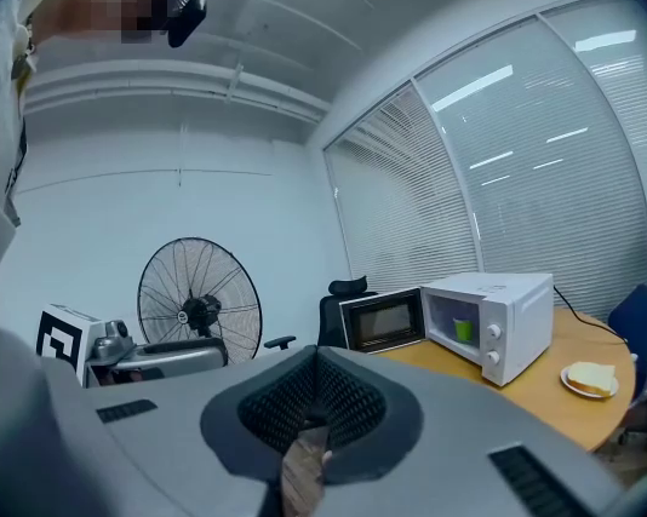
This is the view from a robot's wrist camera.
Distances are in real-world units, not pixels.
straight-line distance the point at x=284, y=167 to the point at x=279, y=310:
151 cm
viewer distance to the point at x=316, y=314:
180 cm
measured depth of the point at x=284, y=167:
186 cm
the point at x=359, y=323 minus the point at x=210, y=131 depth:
-63 cm
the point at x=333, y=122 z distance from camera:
168 cm
